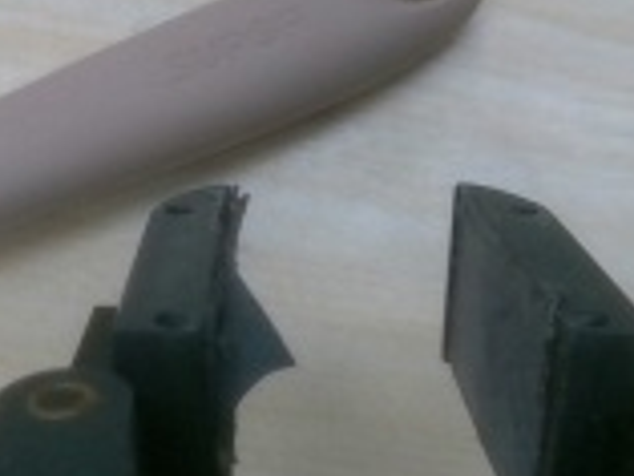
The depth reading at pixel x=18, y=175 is 142 millimetres.
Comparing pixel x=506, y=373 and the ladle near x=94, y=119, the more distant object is the ladle near x=94, y=119.
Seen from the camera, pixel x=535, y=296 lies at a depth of 79 millimetres.
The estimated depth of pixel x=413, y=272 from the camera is 147 millimetres.
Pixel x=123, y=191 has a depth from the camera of 148 millimetres.
